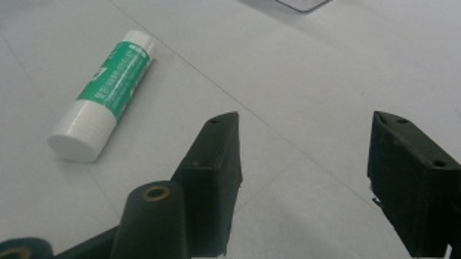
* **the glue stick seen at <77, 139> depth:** 16.5 cm
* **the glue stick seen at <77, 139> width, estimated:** 2.4 cm
